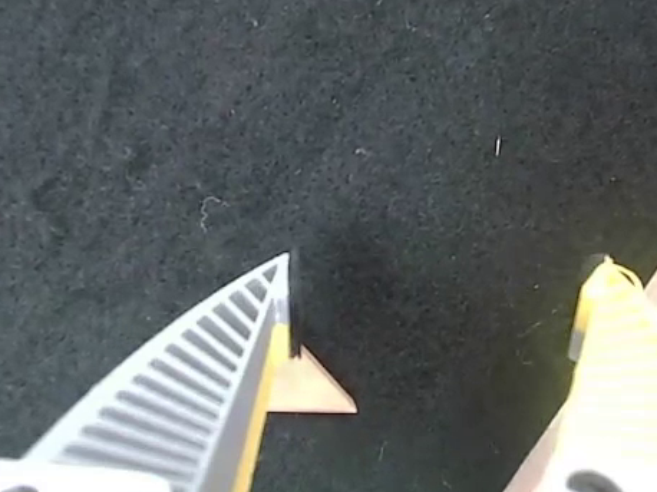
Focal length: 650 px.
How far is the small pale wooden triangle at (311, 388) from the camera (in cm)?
14.3
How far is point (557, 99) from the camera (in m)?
0.151
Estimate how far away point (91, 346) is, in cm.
14.2
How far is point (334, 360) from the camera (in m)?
0.148
